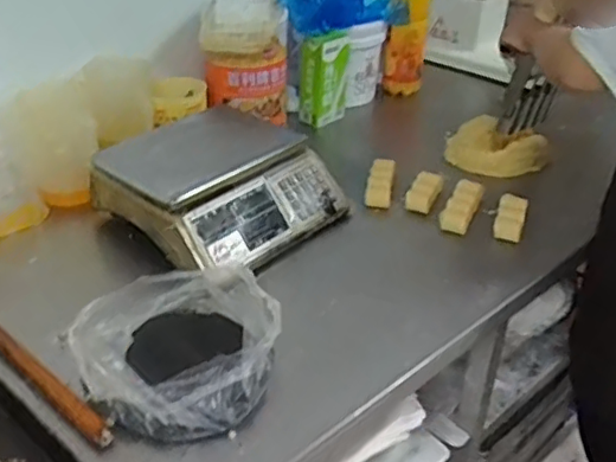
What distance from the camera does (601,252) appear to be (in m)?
1.335

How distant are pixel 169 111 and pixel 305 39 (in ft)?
1.128

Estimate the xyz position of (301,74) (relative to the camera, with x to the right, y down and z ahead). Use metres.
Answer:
(-0.016, -0.350, 1.545)

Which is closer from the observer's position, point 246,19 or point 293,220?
point 293,220

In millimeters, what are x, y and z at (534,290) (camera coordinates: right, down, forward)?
(384, 101, 1224)

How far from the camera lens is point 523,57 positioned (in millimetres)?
1168

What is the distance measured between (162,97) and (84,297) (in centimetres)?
42.4

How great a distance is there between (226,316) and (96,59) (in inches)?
23.03

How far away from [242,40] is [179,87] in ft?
0.501

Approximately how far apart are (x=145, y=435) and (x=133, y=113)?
2.245 feet

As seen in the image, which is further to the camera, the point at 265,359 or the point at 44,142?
the point at 44,142

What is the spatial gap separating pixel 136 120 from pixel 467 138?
2.162ft

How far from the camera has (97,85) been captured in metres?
1.233

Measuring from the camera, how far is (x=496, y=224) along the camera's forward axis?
1.260 metres

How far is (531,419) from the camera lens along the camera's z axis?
5.040ft

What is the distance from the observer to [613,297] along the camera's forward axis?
4.853ft

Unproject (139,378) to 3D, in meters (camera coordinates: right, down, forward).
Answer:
(-0.201, 0.175, 0.817)

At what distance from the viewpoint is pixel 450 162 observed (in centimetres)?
146.4

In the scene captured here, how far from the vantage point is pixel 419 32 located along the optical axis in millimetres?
1574

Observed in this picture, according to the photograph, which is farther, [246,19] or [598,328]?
[598,328]

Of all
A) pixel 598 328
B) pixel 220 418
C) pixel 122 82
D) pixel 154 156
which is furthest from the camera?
pixel 598 328

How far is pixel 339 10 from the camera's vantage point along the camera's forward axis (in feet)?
4.784

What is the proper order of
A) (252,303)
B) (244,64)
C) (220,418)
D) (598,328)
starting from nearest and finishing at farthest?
(220,418) → (252,303) → (244,64) → (598,328)
